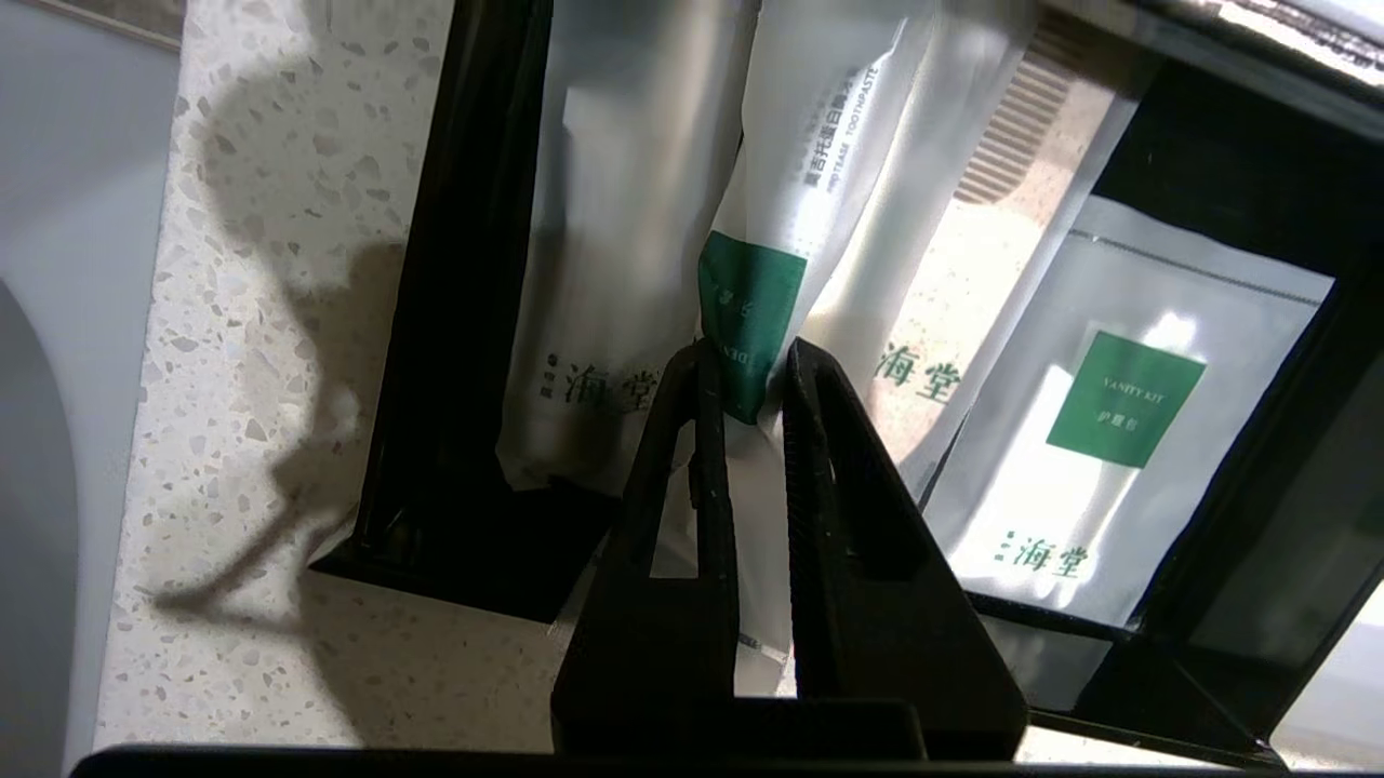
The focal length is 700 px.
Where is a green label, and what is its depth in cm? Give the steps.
Position in the image: (1114, 431)
Endpoints: (1100, 459), (1151, 347)
Span in pixels = √((1151 − 1100)² + (459 − 347)²) = 123 px
Physical span ≈ 2.8 cm
Distance from the camera = focal length × physical span / span in pixels = 700 × 2.8 / 123 = 15.9 cm
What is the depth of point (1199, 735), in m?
0.157
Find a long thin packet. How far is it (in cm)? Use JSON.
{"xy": [799, 163], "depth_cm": 11.4}
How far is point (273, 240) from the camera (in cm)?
15.6
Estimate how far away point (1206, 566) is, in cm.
18.3
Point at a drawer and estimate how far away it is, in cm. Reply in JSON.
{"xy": [454, 269], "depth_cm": 13.3}
